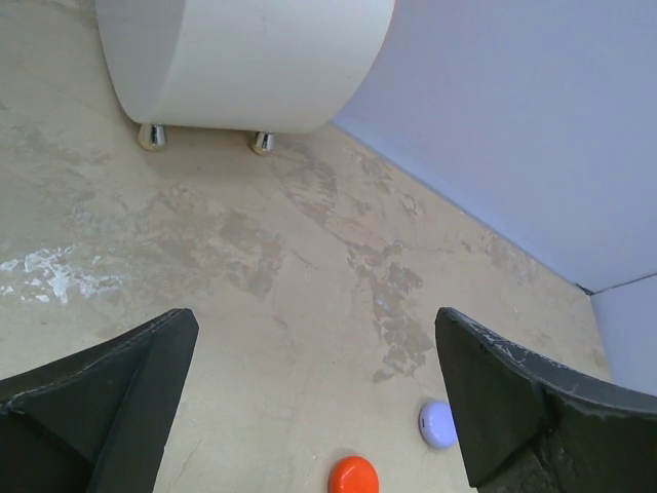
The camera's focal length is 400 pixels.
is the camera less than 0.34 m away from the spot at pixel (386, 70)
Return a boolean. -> False
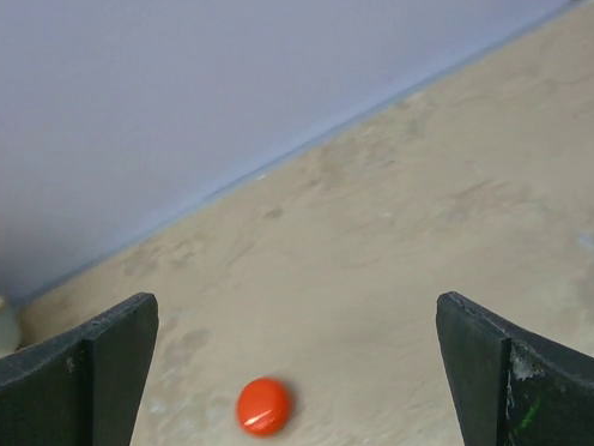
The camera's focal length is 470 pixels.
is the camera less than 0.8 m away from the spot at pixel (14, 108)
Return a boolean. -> True
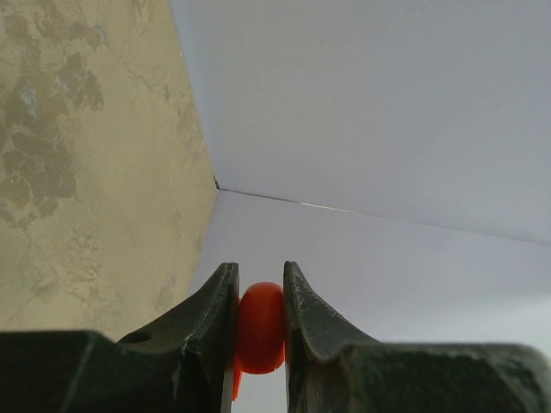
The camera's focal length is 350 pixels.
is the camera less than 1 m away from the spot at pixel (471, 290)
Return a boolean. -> True
